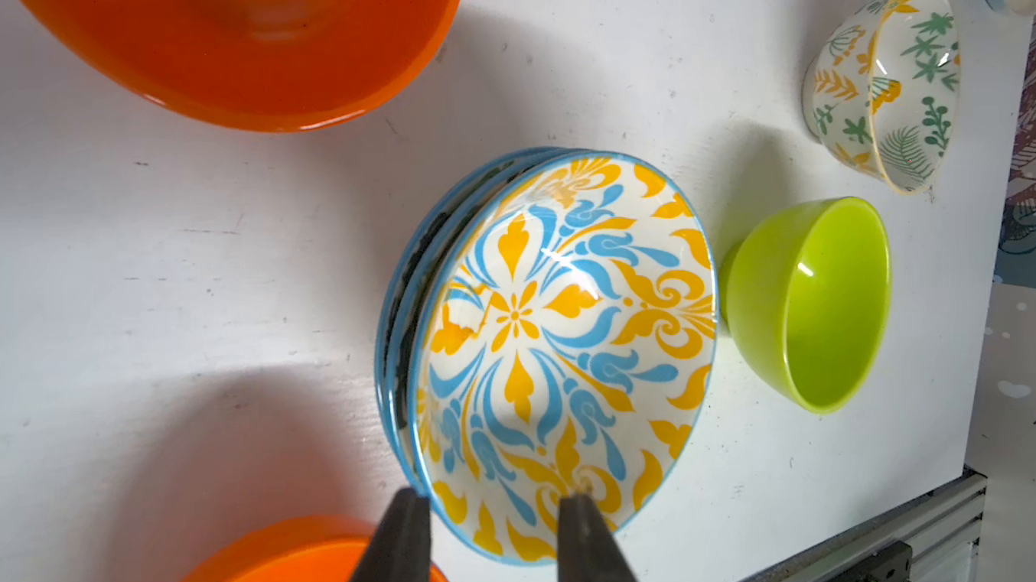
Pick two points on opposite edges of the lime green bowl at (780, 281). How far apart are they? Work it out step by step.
Real size ≈ 11.2 cm
Opposite edges: (800, 204), (816, 412)
Size in pixels = √((816 - 800)² + (412 - 204)²) = 209 px
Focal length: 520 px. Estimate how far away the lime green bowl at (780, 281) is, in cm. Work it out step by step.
Distance from the camera = focal length · real size / size in pixels = 520 · 11.2 / 209 = 27.9 cm
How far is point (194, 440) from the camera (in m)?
0.176
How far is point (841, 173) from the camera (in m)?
0.376
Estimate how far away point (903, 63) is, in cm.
35.0
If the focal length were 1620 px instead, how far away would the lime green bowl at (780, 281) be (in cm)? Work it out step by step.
Distance from the camera = focal length · real size / size in pixels = 1620 · 11.2 / 209 = 86.8 cm
